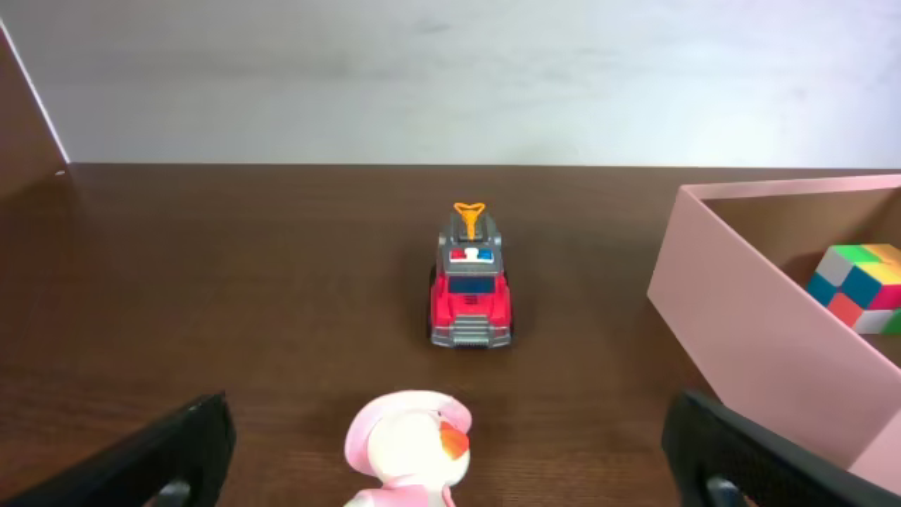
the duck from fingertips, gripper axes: 2.1 cm left; 11.4 cm down; 9.3 cm forward
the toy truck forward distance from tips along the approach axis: 20.7 cm
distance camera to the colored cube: 33.5 cm
